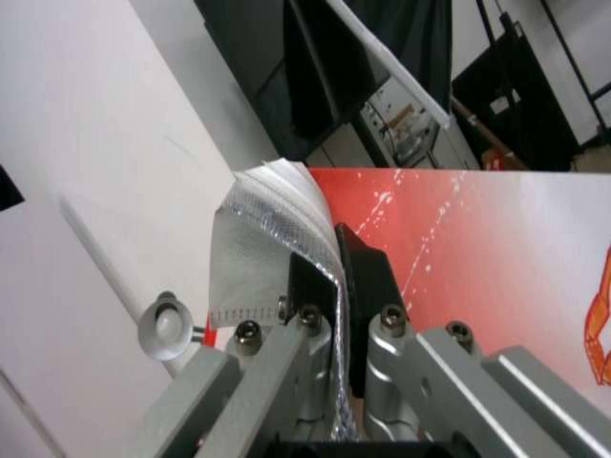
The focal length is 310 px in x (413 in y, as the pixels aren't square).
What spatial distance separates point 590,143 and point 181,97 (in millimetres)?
2588

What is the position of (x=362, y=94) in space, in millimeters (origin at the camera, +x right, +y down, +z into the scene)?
(208, -378, 1139)

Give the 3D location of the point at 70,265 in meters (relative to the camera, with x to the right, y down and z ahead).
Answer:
(-0.979, 0.110, 1.265)

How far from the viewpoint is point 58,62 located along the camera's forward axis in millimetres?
981

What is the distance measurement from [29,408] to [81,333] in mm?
228

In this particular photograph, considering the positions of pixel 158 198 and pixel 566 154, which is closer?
pixel 158 198

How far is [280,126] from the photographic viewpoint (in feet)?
2.768

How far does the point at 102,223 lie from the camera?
1.209 metres

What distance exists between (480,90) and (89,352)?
8.514 feet

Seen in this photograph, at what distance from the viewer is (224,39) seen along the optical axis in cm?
78.2

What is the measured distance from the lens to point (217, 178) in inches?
34.33

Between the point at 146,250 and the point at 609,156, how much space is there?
2.644 metres

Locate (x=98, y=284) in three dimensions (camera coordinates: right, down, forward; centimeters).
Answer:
(-88.9, 17.5, 130.9)

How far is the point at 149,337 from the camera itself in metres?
0.718

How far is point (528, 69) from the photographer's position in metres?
2.031

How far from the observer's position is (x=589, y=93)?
1.942 metres

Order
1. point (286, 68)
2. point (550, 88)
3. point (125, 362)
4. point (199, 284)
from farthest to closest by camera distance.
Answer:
point (550, 88)
point (125, 362)
point (199, 284)
point (286, 68)

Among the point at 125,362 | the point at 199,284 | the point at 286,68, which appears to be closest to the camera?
the point at 286,68

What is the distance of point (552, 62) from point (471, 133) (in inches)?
22.05

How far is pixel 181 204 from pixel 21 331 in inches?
29.18

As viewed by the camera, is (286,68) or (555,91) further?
(555,91)

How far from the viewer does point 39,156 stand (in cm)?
122.6

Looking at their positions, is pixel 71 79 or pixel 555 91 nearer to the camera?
pixel 71 79
